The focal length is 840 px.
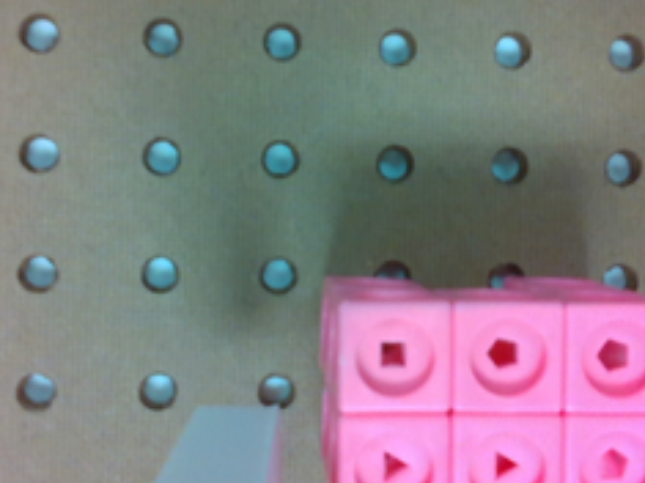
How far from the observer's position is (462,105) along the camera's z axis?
0.604ft

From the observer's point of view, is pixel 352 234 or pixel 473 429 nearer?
pixel 473 429

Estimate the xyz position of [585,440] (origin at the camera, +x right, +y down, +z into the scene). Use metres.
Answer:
(0.046, 0.035, 0.148)

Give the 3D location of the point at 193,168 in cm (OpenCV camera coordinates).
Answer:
(-2.8, -1.6, 18.1)

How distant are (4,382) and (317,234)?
7.3cm

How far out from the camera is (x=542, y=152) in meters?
0.19

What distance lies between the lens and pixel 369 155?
0.601ft

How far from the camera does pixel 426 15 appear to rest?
0.598ft

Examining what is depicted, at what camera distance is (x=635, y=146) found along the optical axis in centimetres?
18.7

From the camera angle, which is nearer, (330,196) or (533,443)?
(533,443)

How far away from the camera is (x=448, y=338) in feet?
0.48

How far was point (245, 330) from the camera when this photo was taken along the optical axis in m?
0.18

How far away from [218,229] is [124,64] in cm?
4.0

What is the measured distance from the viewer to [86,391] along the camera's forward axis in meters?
0.18

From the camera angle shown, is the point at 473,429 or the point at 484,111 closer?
the point at 473,429

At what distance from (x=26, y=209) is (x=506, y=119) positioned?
0.345ft

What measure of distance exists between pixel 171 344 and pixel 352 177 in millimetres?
53

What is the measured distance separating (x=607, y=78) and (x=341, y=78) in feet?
0.19

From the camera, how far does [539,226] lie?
0.612 feet

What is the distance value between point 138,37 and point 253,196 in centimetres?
4.2

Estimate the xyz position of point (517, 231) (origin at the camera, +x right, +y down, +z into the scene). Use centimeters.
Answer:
(4.3, -0.2, 18.6)
